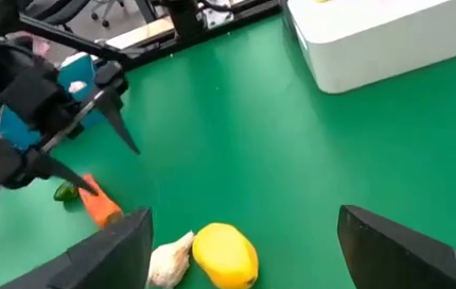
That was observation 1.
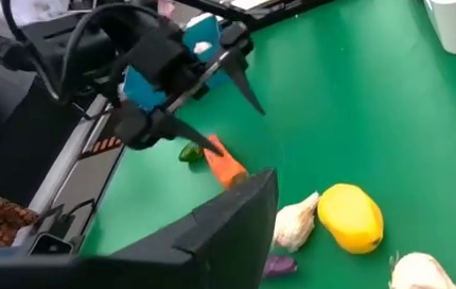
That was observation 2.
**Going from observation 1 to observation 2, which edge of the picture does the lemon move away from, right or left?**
Left.

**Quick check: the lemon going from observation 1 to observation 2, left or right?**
Right.

